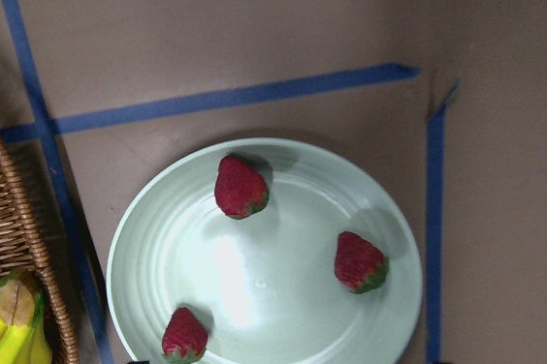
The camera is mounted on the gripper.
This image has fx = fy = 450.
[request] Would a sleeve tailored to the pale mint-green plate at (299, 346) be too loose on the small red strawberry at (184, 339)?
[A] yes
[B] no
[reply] [A]
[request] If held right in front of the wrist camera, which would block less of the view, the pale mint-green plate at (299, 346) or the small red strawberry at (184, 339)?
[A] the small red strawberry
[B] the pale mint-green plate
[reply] [A]
